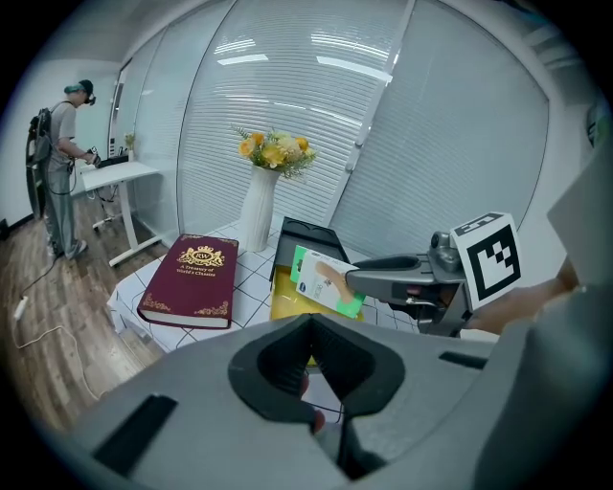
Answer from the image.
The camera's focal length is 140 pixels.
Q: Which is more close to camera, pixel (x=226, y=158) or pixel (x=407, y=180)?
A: pixel (x=407, y=180)
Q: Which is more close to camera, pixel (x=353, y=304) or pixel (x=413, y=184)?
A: pixel (x=353, y=304)
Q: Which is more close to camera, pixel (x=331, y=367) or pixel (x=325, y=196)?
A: pixel (x=331, y=367)
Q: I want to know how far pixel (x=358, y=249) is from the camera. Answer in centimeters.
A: 69.0
